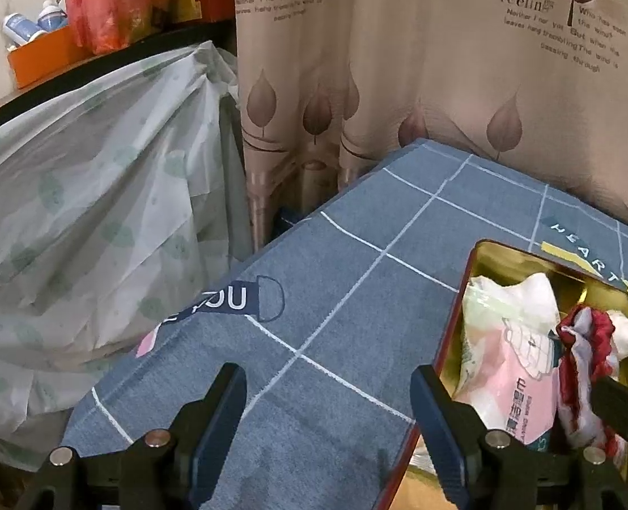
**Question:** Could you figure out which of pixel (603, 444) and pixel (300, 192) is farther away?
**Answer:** Pixel (300, 192)

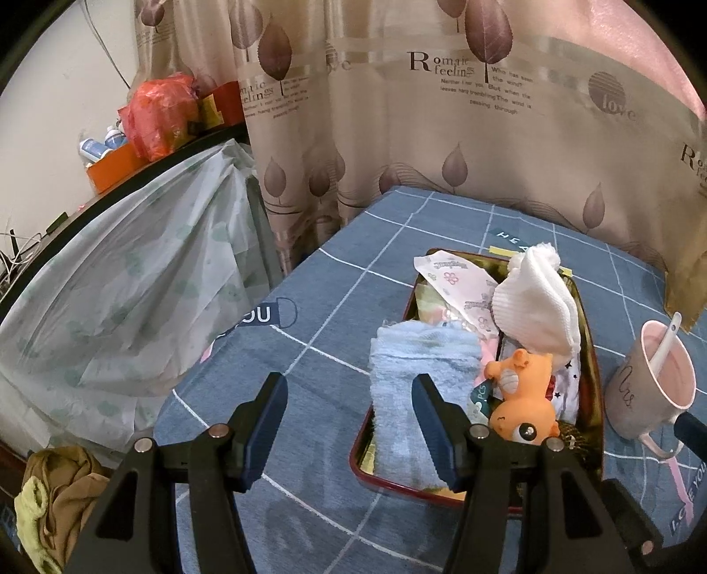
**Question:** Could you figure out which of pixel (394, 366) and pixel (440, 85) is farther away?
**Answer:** Pixel (440, 85)

